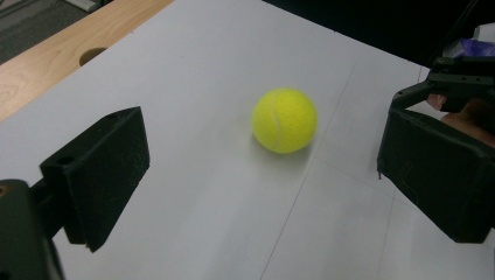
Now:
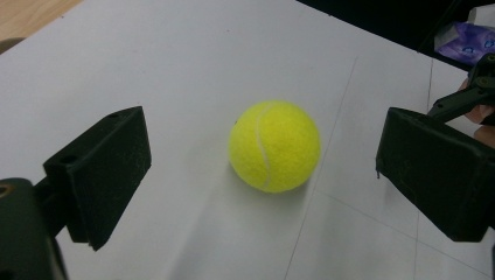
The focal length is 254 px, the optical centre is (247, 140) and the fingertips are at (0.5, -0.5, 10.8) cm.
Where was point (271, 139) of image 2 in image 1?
[281, 110]
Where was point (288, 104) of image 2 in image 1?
[294, 89]
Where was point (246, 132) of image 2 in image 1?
[265, 106]
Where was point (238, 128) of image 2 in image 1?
[259, 105]
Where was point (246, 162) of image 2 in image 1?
[264, 127]
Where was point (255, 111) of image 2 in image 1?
[270, 93]
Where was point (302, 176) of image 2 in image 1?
[303, 139]
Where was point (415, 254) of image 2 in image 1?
[390, 208]
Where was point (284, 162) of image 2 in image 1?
[289, 126]
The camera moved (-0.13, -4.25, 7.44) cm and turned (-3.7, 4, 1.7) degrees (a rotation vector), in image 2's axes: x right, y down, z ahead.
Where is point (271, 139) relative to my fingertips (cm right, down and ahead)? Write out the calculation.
Match in image 1: (281, 110)
Lens distortion: small
With the camera's turn undone = (281, 110) rotated by (3.7, -4, -1.7) degrees = (262, 93)
Parallax in y = 93 - 139 = -46 px
Pixels from centre = 93 - 140 = -47 px
Depth = (focal length * move down - pixels from centre * move ahead) / parallax = (254 * (-4.25) - (-47) * 7.44) / (-46) = (-1079.5 - (-349.68)) / (-46) = -729.82 / (-46) = 15.9 cm
Right of the camera = (x - centre x) * depth / focal length = (271 - 247) * 15.9 / 254 = 1.5 cm
Down from the camera = (y - centre y) * depth / focal length = (139 - 140) * 15.9 / 254 = -0.1 cm
From the fingertips = (right, down, depth) - fingertips = (1.5, -0.1, 15.9) - (0.5, -0.5, 10.8) = (1.0, 0.4, 5.1) cm
If I closed now, would that point be between the fingertips? no
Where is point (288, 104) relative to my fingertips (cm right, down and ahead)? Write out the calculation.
Match in image 1: (294, 89)
Lens distortion: small
With the camera's turn undone = (294, 89) rotated by (3.7, -4, -1.7) degrees = (275, 71)
Parallax in y = 71 - 104 = -33 px
Pixels from centre = 71 - 140 = -69 px
Depth = (focal length * move down - pixels from centre * move ahead) / parallax = (254 * (-4.25) - (-69) * 7.44) / (-33) = (-1079.5 - (-513.36)) / (-33) = -566.14 / (-33) = 17.2 cm
Right of the camera = (x - centre x) * depth / focal length = (288 - 247) * 17.2 / 254 = 2.8 cm
Down from the camera = (y - centre y) * depth / focal length = (104 - 140) * 17.2 / 254 = -2.4 cm
From the fingertips = (right, down, depth) - fingertips = (2.8, -2.4, 17.2) - (0.5, -0.5, 10.8) = (2.3, -1.9, 6.4) cm
If I closed now, would that point be between the fingertips? no
